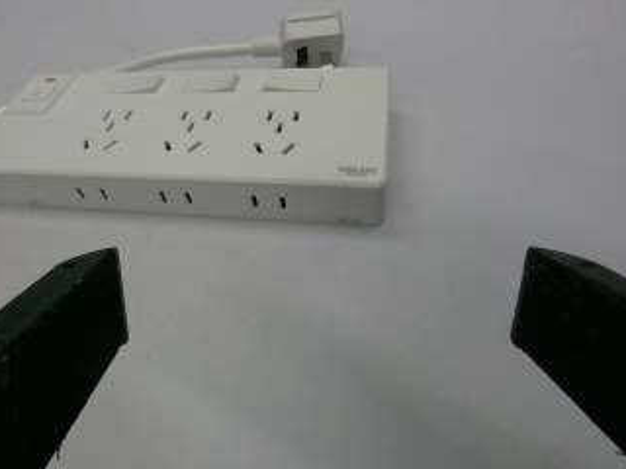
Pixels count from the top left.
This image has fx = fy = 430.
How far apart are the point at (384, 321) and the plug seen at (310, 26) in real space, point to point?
0.170 m
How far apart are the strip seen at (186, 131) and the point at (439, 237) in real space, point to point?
0.124 m
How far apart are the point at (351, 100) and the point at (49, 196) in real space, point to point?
0.155 m
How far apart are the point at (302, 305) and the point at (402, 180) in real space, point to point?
0.079 m
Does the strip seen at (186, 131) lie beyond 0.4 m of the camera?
no
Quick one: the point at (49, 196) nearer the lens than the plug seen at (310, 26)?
yes
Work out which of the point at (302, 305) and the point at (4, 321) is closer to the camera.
the point at (4, 321)
